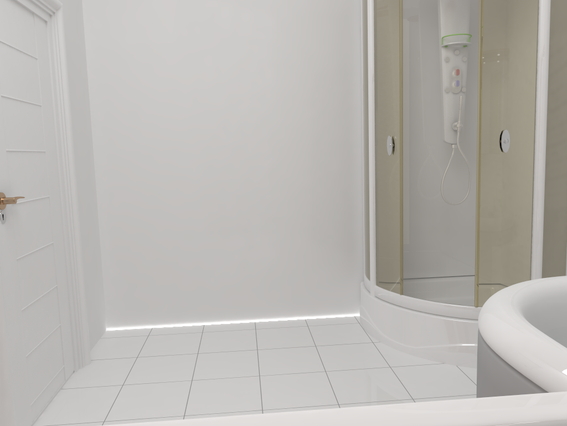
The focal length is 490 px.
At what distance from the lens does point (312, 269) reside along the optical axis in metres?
3.25

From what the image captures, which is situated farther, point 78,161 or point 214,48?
point 214,48

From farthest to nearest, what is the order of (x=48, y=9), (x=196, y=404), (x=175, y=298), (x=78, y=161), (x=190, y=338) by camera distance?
(x=175, y=298) > (x=190, y=338) > (x=78, y=161) > (x=48, y=9) > (x=196, y=404)

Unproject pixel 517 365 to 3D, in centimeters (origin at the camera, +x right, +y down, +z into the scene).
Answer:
(54, 35, 113)

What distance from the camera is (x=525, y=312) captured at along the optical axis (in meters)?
1.42

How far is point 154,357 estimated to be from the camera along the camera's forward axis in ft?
8.91

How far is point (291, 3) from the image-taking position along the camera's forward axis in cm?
304

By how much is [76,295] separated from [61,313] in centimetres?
16

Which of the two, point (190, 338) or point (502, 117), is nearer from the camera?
point (502, 117)

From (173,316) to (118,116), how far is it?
1.31 m

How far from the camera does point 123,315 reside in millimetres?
3173

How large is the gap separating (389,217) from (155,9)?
1.87 metres

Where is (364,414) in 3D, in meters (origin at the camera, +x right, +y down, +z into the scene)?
(0.05, 0.13, 0.31)

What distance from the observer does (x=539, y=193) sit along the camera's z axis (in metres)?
2.34

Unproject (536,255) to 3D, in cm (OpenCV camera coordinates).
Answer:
(123, 21, 238)

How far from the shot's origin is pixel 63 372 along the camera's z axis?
2.41 meters

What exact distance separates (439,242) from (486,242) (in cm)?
87

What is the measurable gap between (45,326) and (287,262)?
1509 millimetres

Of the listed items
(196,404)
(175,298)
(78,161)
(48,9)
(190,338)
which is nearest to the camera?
(196,404)

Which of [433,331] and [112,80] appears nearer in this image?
[433,331]

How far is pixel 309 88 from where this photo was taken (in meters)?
3.11

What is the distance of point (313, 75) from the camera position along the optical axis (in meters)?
3.10

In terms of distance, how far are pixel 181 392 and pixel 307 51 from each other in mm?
2107
